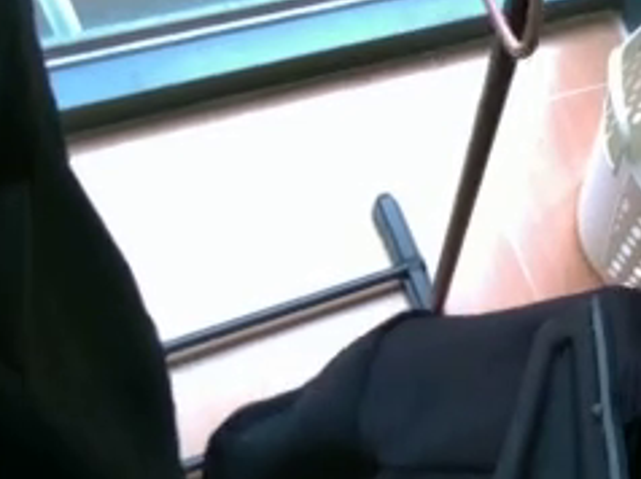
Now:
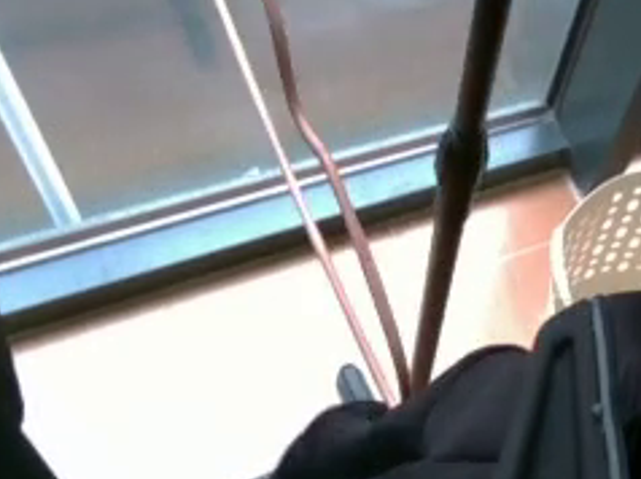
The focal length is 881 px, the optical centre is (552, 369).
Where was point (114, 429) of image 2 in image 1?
[146, 244]
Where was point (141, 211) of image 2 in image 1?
[175, 19]
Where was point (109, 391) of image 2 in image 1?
[140, 205]
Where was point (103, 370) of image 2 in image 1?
[135, 183]
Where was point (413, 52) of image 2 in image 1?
out of view
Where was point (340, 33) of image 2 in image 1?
out of view
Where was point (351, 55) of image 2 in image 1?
out of view
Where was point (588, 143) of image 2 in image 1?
out of view
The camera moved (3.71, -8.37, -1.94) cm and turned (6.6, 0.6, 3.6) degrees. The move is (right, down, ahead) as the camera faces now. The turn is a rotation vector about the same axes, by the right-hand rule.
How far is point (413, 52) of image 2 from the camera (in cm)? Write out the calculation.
Same point in image 1: out of view, so can't triangulate
Depth by eye ≈ 130.7 cm
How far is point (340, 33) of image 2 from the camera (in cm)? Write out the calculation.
Same point in image 1: out of view, so can't triangulate
Depth by eye ≈ 121.0 cm
